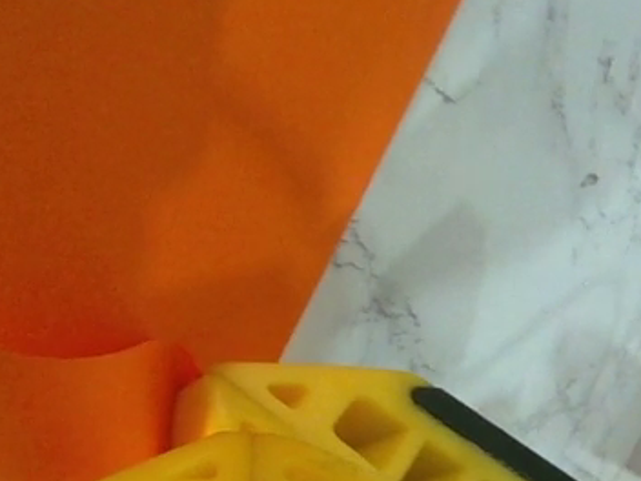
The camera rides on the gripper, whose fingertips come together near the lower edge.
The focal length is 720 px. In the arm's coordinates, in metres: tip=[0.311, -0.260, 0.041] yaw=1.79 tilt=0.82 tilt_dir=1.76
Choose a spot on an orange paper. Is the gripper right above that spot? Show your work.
Orange paper: at (119, 51)
Where the gripper would land: (128, 381)
Offset right in the picture ~ 0.007 m
Offset up in the picture ~ 0.049 m
Picture right, in the arm's axes = (cos(yaw), sin(yaw)) = (cos(1.79), sin(1.79)) = (-0.217, 0.976)
Picture up, in the arm's axes = (-sin(yaw), cos(yaw)) = (-0.976, -0.217)
Move = offset right * picture right + offset up * picture up = 0.007 * (-0.217, 0.976) + 0.049 * (-0.976, -0.217) = (-0.049, -0.004) m
Target = tip + move = (0.311, -0.260) + (-0.049, -0.004) = (0.262, -0.264) m
Length of the move = sqrt((-0.049)**2 + (-0.004)**2) = 0.049 m
Lined up (within 0.02 m)? 0.049 >= 0.02, so no
